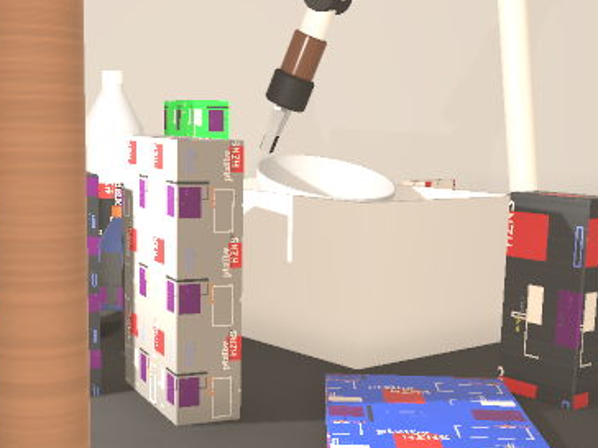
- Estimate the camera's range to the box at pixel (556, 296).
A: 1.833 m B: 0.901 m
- B
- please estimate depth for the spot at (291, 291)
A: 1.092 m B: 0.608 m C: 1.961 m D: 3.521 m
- A
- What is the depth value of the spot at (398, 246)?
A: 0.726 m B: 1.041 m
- B
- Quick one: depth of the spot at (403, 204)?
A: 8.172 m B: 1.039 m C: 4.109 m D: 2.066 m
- B
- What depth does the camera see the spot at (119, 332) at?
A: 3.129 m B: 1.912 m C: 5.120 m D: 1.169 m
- D
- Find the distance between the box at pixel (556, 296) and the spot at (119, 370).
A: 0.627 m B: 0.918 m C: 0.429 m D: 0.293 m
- C
